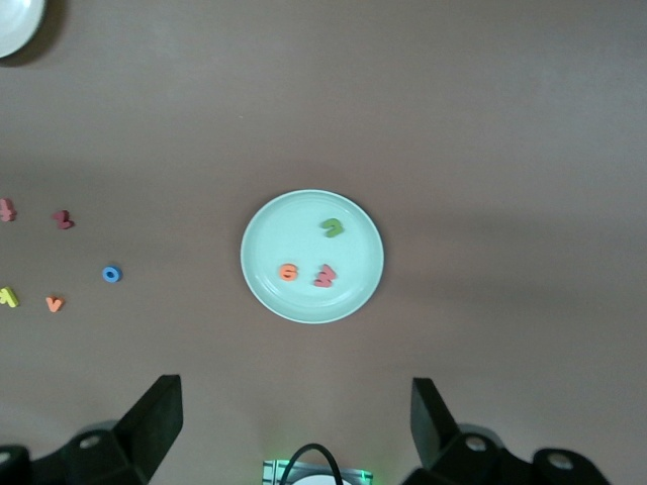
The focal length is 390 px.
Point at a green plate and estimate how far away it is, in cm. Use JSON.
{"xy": [303, 302], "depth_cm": 58.6}
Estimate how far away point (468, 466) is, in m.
0.095
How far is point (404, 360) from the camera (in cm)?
61.6
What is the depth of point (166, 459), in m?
0.705
